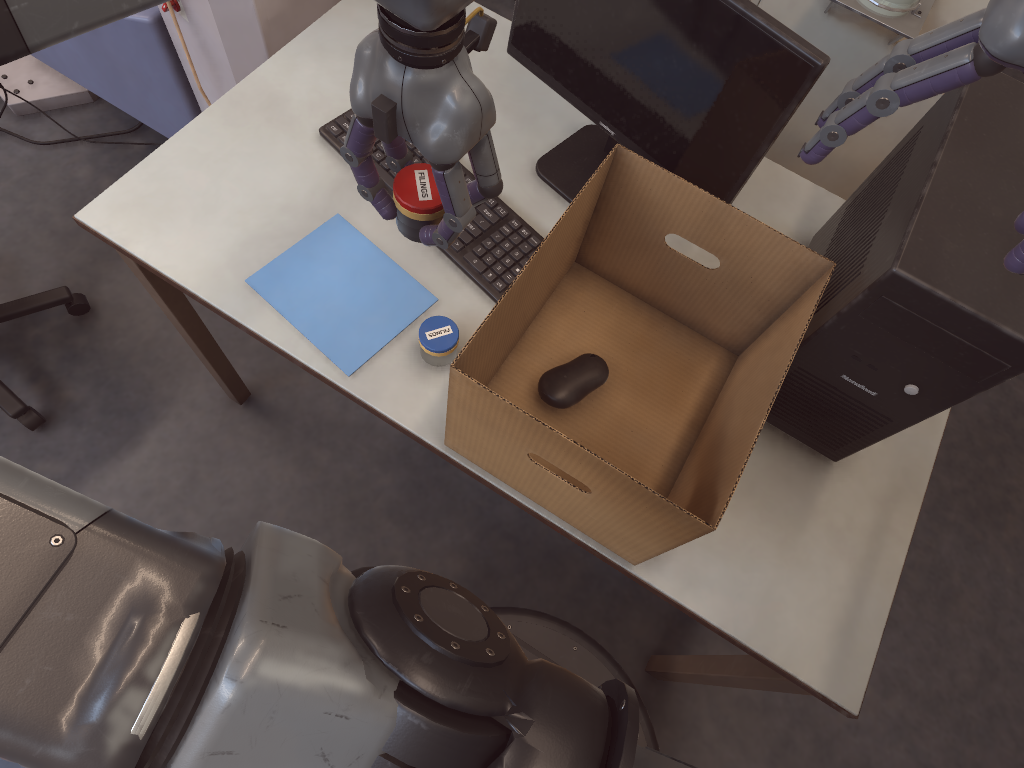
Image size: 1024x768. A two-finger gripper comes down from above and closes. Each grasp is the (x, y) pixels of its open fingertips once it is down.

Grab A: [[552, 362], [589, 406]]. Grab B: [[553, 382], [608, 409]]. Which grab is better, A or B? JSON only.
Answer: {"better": "A", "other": "finger_hits_object"}

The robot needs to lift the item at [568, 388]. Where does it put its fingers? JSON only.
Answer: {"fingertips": [[555, 362], [587, 407]]}

